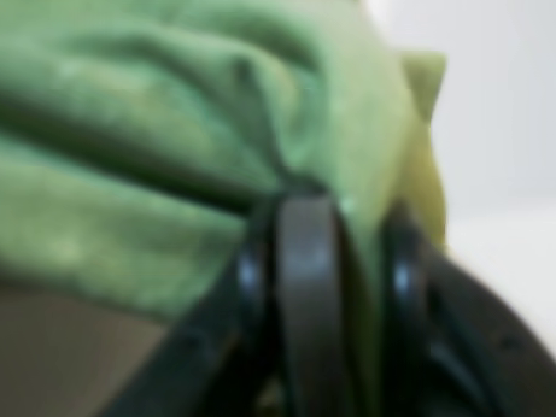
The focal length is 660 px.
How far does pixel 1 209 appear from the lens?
129 millimetres

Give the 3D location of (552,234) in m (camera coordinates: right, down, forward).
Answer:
(0.117, 0.011, 0.269)

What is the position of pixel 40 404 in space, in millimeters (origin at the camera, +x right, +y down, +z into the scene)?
(-73, 62, 210)

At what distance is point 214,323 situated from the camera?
8.7 cm

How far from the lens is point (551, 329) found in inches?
10.19

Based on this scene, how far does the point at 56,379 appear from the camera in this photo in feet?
0.690

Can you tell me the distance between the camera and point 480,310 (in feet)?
0.276

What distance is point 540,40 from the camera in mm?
290

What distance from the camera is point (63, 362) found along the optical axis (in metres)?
0.211

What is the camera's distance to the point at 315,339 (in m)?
0.089

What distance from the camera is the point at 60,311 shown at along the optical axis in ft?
0.699
